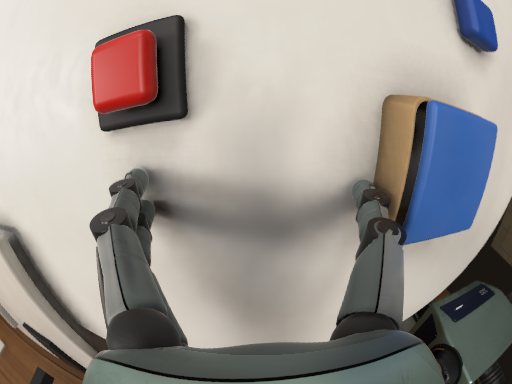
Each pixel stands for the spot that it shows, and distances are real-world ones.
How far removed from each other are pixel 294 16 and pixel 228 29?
0.129 ft

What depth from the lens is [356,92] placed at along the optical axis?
0.355 ft

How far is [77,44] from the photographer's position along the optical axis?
0.276 feet

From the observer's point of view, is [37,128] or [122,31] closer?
[122,31]

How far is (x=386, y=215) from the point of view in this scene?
0.307ft

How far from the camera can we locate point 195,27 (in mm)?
91

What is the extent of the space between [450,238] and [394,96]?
7.54 inches

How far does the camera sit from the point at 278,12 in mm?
88

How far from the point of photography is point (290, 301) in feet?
0.606

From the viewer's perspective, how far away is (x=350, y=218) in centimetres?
14.5

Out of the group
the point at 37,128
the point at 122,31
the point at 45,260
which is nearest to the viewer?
the point at 122,31

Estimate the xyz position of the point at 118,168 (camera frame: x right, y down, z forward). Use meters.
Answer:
(-0.099, -0.017, 0.126)

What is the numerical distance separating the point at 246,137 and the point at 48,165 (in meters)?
0.185

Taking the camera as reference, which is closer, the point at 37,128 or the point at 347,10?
the point at 347,10

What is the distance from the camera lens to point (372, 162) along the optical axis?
12.7 centimetres

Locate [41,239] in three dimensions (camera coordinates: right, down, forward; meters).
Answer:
(-0.275, 0.061, 0.159)

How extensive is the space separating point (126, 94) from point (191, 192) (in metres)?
0.075

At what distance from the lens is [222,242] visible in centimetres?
15.2

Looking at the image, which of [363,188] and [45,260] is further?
[45,260]

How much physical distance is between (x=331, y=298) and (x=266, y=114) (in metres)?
0.185

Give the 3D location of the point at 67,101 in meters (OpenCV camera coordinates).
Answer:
(-0.145, -0.069, 0.102)

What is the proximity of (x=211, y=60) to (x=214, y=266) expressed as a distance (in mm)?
151

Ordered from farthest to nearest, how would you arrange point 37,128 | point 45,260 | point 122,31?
point 45,260
point 37,128
point 122,31
